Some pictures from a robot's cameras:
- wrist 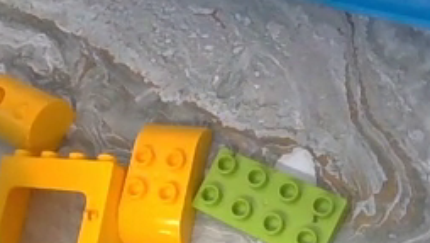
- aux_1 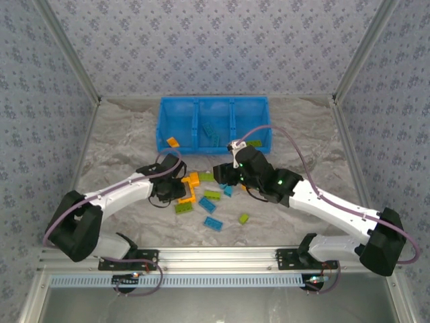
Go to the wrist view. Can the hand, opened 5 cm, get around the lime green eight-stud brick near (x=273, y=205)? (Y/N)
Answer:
Y
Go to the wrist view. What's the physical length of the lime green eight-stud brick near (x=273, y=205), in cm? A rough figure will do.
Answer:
6 cm
